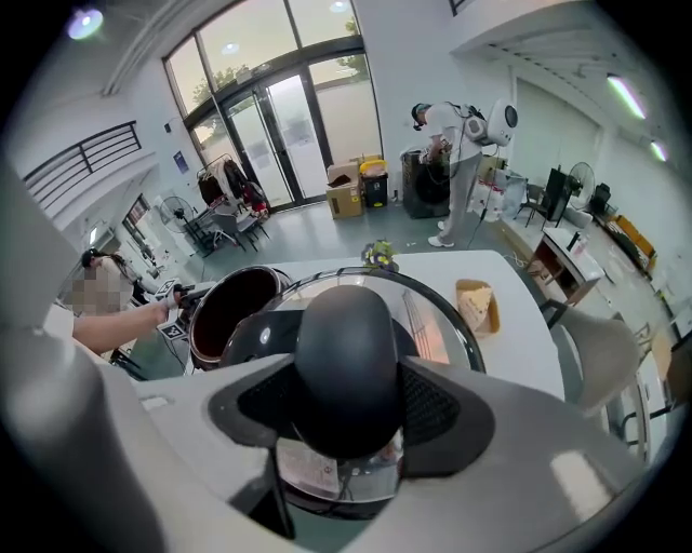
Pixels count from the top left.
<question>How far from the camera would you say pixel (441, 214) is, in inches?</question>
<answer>The camera is 74.8 inches from pixel (441, 214).</answer>
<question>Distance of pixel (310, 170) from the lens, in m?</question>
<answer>2.639 metres from the camera.</answer>
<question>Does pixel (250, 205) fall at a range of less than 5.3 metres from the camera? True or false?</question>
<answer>True.</answer>
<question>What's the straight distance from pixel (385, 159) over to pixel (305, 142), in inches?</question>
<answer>Somewhere around 54.1 inches.</answer>
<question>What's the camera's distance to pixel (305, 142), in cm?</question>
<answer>I'd estimate 226.7 centimetres.</answer>
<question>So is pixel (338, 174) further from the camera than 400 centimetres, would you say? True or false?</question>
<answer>False.</answer>
